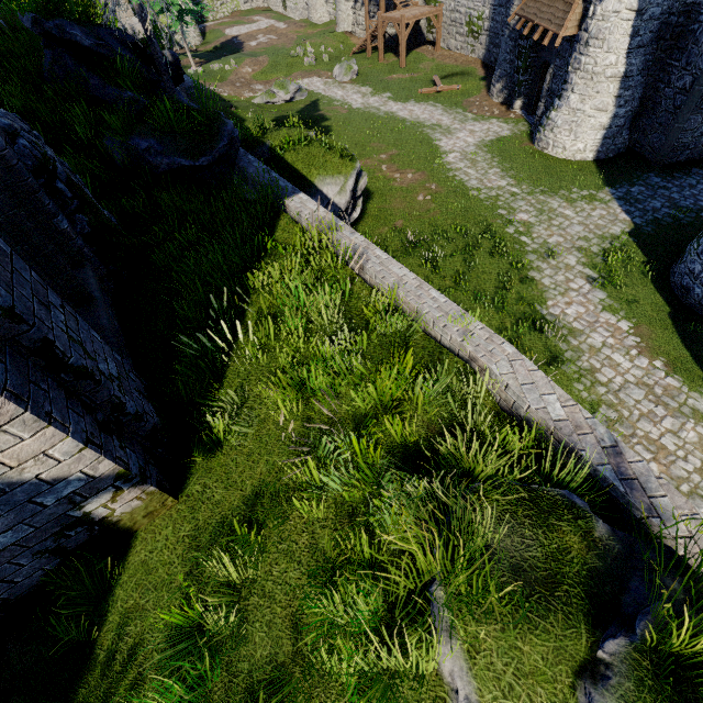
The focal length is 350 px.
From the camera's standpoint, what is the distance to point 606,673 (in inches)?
90.0

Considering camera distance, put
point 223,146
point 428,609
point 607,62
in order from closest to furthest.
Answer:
point 428,609 < point 223,146 < point 607,62

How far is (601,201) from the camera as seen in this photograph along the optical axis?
50.0 feet

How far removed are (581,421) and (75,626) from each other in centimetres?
564

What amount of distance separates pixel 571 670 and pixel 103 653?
12.6ft

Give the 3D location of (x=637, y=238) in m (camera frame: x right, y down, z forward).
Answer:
(10.96, -4.31, 13.46)

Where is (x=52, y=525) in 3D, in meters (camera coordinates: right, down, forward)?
(-2.58, 1.50, 3.03)

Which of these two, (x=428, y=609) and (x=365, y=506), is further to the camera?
(x=365, y=506)

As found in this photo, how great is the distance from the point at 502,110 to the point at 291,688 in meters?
28.7

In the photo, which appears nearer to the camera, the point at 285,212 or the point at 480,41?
the point at 285,212

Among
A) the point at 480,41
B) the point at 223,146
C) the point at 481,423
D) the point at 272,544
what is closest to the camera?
the point at 272,544

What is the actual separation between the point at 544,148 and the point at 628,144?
13.6ft

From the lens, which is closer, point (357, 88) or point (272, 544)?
point (272, 544)

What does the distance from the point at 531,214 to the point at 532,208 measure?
0.54 meters

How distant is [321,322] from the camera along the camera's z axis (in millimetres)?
5504

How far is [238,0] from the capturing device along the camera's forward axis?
50469mm

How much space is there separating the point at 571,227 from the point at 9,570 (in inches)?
701

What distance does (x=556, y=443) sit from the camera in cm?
424

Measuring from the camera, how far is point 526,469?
383cm

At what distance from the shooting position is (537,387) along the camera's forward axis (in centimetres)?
448

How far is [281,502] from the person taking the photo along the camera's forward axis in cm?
386

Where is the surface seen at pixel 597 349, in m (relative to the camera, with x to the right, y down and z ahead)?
(7.34, -0.05, 10.52)

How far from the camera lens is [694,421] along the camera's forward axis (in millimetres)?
8820
